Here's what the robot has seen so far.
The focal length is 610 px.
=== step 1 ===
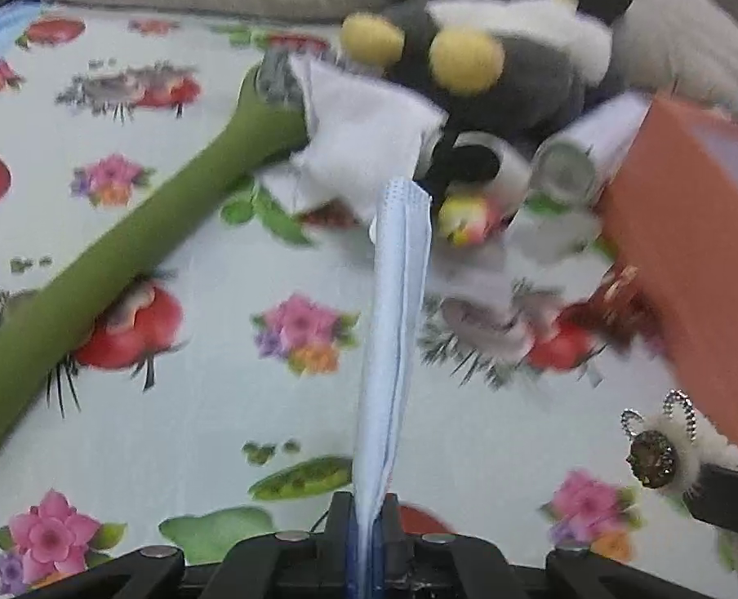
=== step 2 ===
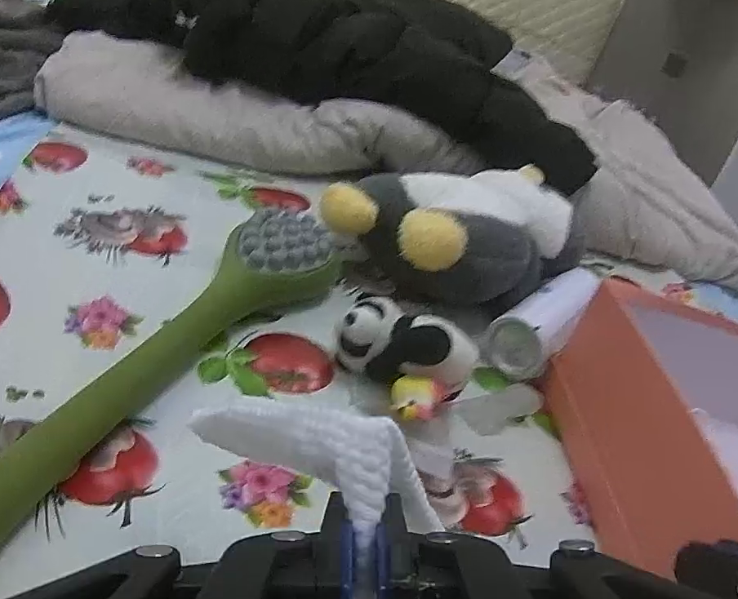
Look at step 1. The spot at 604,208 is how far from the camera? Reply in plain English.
From where the picture was taken, the spot at 604,208 is about 18.9 in away.
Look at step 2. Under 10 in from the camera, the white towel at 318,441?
yes
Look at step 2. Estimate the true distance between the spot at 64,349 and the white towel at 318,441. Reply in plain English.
Measured in 3D, the distance from the spot at 64,349 to the white towel at 318,441 is 12.4 in.
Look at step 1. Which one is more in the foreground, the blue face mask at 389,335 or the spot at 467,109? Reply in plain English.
Weighing the blue face mask at 389,335 against the spot at 467,109 for camera distance, the nearer is the blue face mask at 389,335.
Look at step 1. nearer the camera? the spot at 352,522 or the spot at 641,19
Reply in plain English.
Of the spot at 352,522 and the spot at 641,19, nearest the camera position is the spot at 352,522.
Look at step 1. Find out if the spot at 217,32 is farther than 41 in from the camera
no
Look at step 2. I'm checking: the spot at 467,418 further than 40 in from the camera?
no
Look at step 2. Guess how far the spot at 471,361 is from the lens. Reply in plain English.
Seen from the camera, the spot at 471,361 lies at a depth of 17.0 in.
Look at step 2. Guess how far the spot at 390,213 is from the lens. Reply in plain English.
The camera depth at the spot at 390,213 is 22.2 in.
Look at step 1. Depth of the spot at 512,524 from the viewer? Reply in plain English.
The distance from the camera to the spot at 512,524 is 10.6 in.
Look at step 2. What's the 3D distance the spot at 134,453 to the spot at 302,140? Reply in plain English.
The distance of the spot at 134,453 from the spot at 302,140 is about 18.7 in.
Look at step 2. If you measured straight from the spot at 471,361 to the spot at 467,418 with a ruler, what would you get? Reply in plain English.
The spot at 471,361 and the spot at 467,418 are 2.6 in apart.
